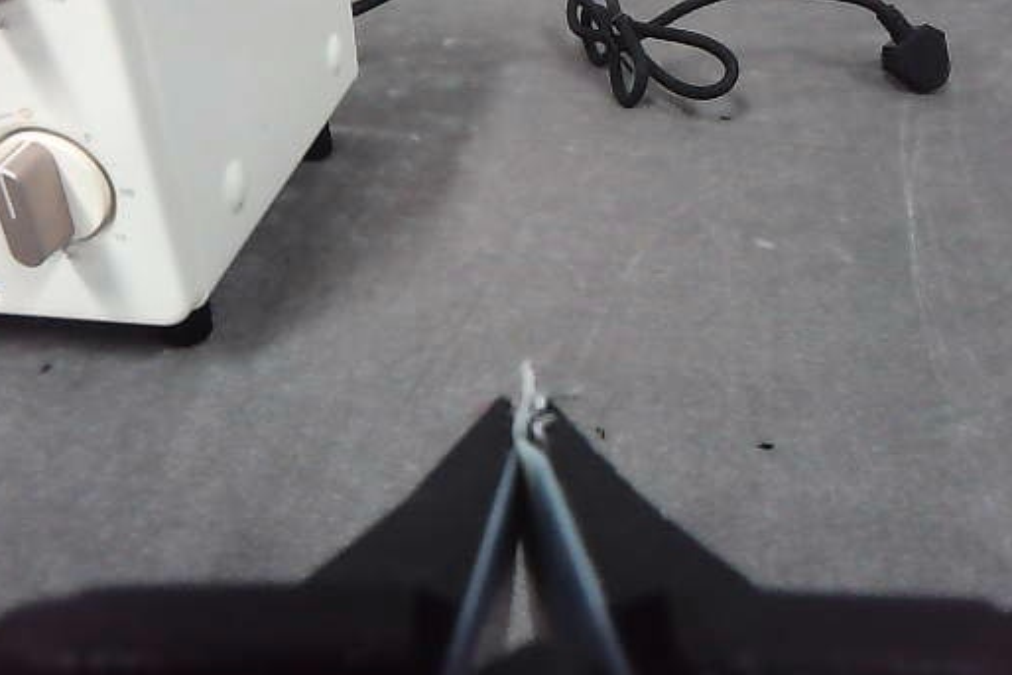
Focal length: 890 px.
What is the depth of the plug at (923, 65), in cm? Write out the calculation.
Real size ≈ 3.5 cm
Opposite edges: (904, 35), (936, 87)
Apparent size = √((936 − 904)² + (87 − 35)²) = 61 px
Depth = focal length × real size ÷ apparent size = 890 × 3.5 ÷ 61 = 51.1 cm
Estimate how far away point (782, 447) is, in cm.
28.7
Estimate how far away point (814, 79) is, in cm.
53.4
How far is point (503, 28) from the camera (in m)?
0.600
